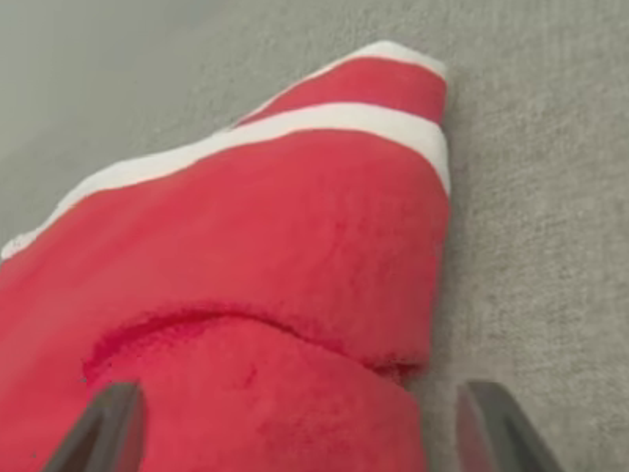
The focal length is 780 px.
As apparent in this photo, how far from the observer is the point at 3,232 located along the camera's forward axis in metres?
0.35

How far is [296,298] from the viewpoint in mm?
136

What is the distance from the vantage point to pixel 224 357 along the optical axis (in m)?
0.13

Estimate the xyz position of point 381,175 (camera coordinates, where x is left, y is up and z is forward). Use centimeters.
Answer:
(-1.3, 1.2, 15.8)

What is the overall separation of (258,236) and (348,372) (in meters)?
0.03

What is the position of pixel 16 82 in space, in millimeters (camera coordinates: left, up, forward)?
(307, 156, 809)

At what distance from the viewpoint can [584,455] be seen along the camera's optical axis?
0.420ft

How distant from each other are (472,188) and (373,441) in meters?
0.07

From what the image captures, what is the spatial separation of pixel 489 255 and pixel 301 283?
46 mm

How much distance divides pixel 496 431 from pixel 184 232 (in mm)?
89

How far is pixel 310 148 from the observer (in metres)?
0.16

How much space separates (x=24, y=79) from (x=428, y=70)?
70.7 cm

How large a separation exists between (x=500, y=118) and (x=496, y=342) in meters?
0.06

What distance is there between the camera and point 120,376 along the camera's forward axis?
0.464 ft

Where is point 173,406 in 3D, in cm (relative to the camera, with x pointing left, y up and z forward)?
(2.4, -2.9, 12.8)

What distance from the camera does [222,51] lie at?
12.05 inches

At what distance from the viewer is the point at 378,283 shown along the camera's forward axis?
0.15 metres

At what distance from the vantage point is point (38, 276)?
0.628 feet
